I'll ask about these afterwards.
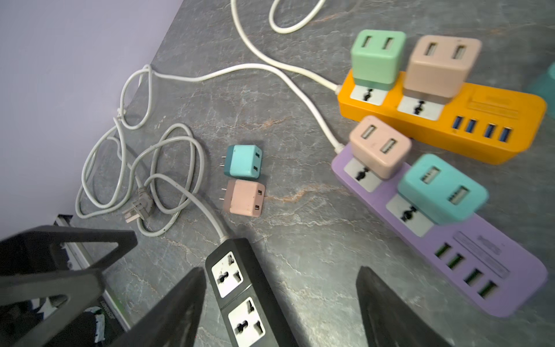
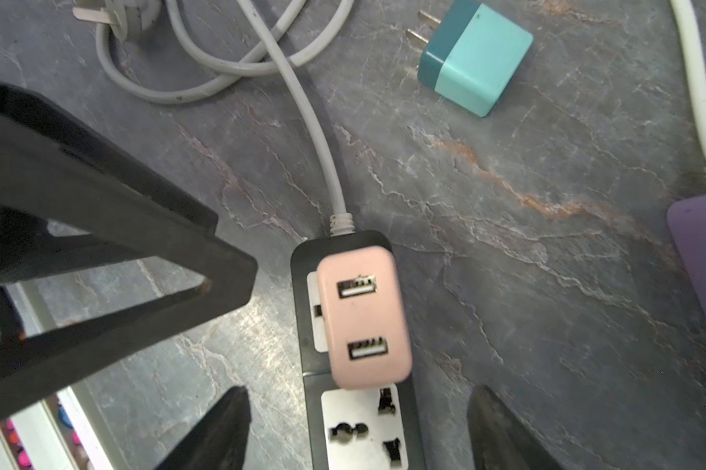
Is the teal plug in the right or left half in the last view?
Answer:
right
